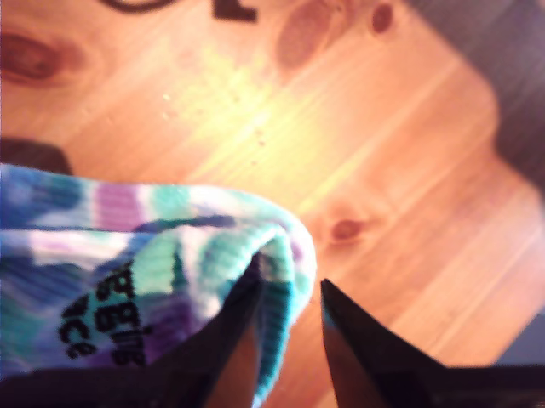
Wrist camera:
Can you tell me which is farther away, the spot at (x=393, y=314) or the spot at (x=37, y=40)?
The spot at (x=393, y=314).
If you stretched a string from the spot at (x=393, y=314) straight to the spot at (x=25, y=371), how long would it be? A rough figure will do.
18 centimeters.
Next: the spot at (x=468, y=48) or the spot at (x=34, y=80), which is closer to the camera?
The spot at (x=34, y=80).
distance camera the spot at (x=409, y=238)
A rough figure will do.
21 centimeters.
Estimate how far the spot at (x=409, y=238) lies from the spot at (x=468, y=48) in the physical scene. A rough figure will do.
10 centimeters.
For this image, determine the depth of the spot at (x=415, y=184). A rough figure will do.
21 centimeters.
Estimate the camera's range to the spot at (x=25, y=371). A rough figure will do.
14 centimeters.
What distance is there between the spot at (x=415, y=184) and the spot at (x=34, y=80)? A rough figure will do.
18 centimeters.
